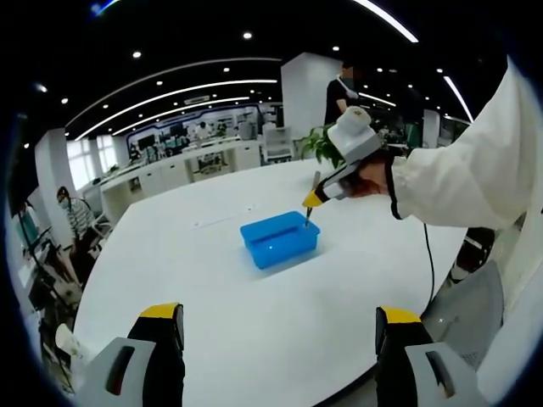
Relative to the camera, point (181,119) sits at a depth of 4.14 meters.
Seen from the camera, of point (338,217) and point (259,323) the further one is point (338,217).
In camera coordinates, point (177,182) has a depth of 2.24 meters.
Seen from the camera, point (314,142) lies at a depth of 0.71 meters.
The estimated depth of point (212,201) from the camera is 0.73 meters.
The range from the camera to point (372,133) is 0.21 meters.
